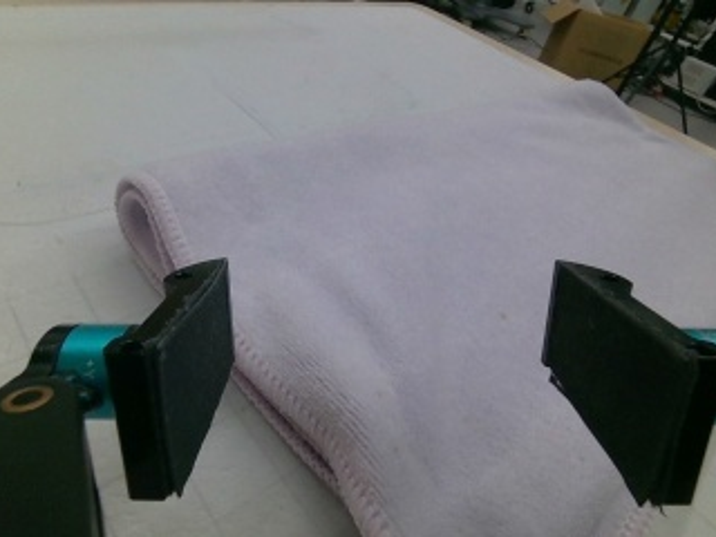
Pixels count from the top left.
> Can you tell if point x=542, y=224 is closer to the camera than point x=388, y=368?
no
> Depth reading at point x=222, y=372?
about 8.8 cm
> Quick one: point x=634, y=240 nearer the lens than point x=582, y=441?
no
